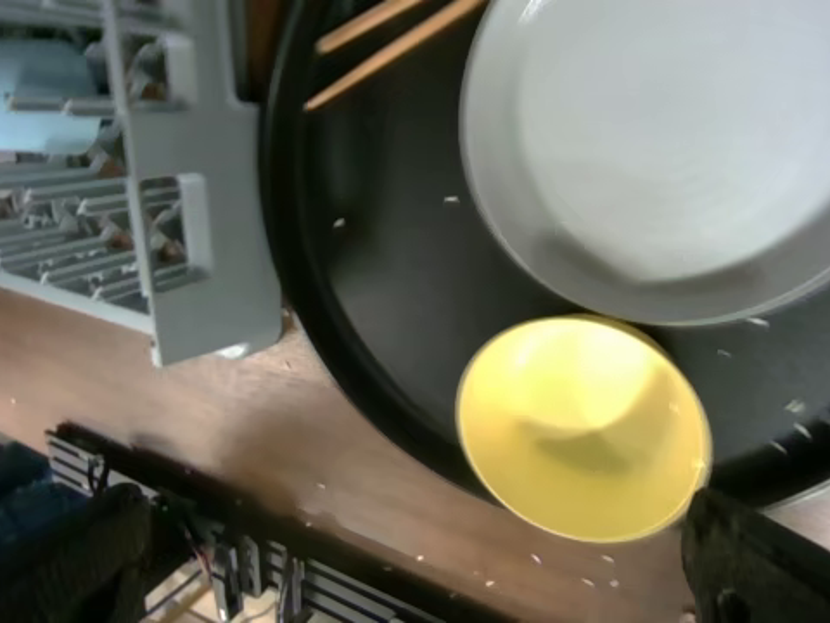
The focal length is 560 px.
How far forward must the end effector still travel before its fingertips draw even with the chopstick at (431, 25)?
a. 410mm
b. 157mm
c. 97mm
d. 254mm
d. 254mm
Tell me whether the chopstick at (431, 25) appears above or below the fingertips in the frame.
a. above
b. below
a. above
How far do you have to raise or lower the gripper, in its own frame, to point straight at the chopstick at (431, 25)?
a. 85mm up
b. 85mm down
a. 85mm up
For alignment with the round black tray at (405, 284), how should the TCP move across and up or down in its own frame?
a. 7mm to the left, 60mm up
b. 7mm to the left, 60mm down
b. 7mm to the left, 60mm down
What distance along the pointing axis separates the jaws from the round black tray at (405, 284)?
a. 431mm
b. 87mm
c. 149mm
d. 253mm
d. 253mm
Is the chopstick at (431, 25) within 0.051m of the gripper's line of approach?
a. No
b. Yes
a. No
